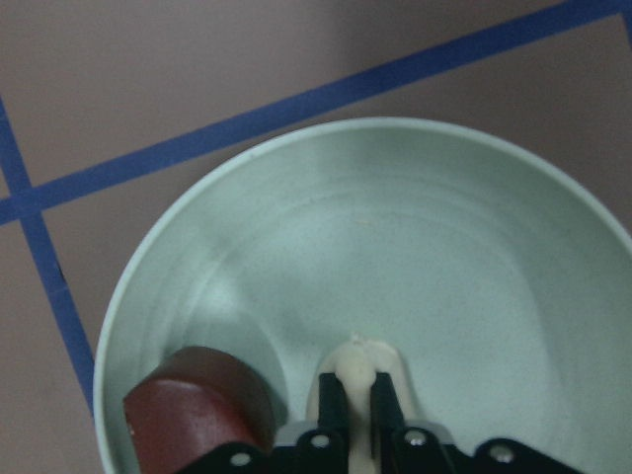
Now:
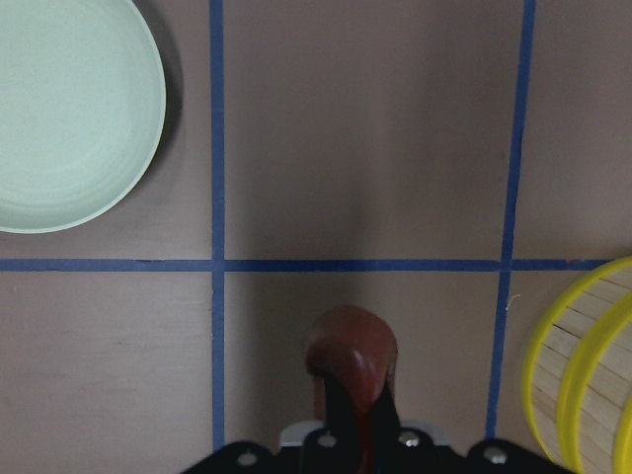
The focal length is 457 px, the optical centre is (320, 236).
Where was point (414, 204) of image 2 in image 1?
out of view
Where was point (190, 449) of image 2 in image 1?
out of view
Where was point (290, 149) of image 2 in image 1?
out of view
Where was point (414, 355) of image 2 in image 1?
out of view
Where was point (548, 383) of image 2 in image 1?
out of view
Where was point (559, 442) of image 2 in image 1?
out of view
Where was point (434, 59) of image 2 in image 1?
out of view
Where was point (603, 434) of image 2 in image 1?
out of view
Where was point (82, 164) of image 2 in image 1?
out of view
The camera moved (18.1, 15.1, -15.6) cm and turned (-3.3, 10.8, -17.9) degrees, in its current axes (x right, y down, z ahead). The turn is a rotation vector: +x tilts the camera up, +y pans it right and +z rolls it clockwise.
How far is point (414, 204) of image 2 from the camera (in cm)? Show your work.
Match in image 1: out of view, so can't triangulate
Depth by eye ≈ 37.4 cm
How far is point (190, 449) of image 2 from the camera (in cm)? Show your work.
Match in image 1: out of view, so can't triangulate
Depth by eye ≈ 38.9 cm
